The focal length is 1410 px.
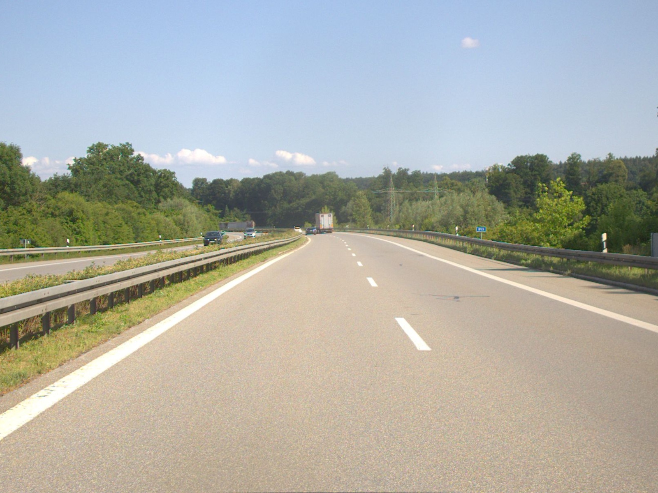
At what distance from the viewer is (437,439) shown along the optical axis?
1009 centimetres

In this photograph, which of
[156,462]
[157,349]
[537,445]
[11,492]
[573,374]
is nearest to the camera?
[11,492]

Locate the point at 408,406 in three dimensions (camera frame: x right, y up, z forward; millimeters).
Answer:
(667, -1336, 11868)

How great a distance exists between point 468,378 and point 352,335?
5.25 metres

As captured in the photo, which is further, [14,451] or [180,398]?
[180,398]

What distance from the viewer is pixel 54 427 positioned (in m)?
10.6

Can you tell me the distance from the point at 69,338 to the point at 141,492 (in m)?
10.7

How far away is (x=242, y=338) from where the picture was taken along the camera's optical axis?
18.8 metres

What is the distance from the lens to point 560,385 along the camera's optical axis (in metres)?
13.5

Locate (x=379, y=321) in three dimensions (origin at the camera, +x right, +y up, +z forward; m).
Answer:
(0.80, -1.16, 22.17)

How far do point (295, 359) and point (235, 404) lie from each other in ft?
12.9

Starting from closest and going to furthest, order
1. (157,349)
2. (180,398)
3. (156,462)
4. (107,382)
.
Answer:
(156,462), (180,398), (107,382), (157,349)

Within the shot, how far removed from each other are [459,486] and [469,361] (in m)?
7.63

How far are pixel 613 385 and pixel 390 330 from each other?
6904 millimetres

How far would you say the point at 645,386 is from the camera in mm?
13441

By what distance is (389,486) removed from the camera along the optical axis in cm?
825

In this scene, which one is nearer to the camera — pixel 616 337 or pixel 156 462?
pixel 156 462

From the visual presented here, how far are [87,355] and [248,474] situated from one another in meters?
8.02

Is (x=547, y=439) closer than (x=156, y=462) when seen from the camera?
No

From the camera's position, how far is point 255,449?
378 inches

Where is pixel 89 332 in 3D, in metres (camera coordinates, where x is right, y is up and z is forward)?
(-3.15, -1.13, 18.59)

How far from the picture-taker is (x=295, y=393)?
12673mm

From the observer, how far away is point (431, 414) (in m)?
11.4
